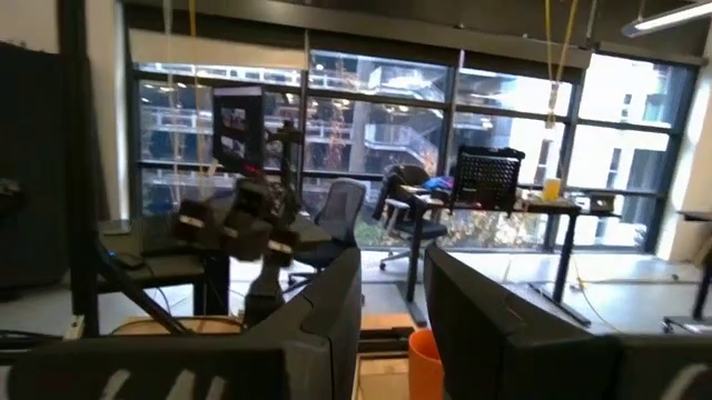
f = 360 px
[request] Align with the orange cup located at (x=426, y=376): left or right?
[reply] right
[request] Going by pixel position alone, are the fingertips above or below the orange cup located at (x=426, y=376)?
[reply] above
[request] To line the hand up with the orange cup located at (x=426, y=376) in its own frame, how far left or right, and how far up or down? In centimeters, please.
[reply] right by 7.3 centimeters, down by 32.5 centimeters
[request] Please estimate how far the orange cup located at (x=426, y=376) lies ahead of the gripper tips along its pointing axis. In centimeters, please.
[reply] 26.5 centimeters
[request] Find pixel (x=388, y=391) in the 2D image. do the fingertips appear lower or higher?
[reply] higher
